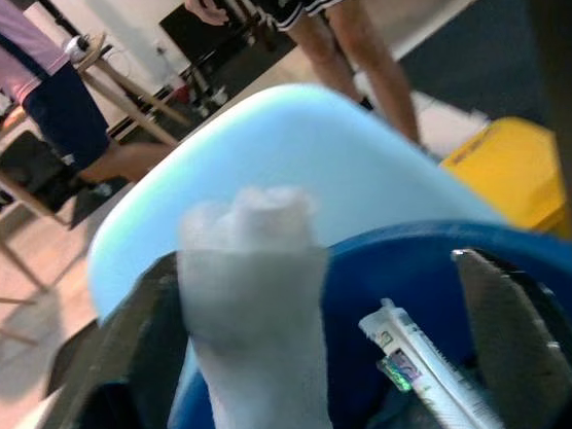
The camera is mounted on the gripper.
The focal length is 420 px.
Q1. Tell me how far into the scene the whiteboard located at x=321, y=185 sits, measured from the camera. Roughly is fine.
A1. Whiteboard not visible.

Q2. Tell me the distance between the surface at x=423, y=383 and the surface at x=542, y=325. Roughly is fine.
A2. Around 0.22 m.

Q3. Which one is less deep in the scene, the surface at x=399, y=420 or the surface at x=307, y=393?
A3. The surface at x=307, y=393.

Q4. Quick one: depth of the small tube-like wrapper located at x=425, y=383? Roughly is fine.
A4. Around 0.27 m.

